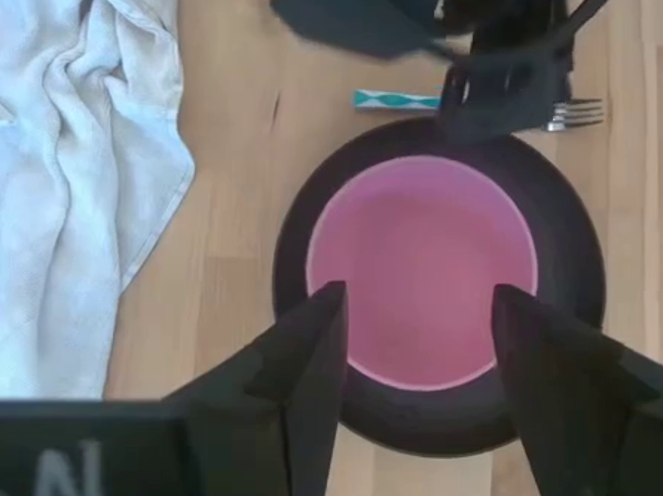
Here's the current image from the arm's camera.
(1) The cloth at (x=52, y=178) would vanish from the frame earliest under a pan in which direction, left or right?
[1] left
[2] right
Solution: [2]
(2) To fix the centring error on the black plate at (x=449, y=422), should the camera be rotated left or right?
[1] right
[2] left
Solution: [1]
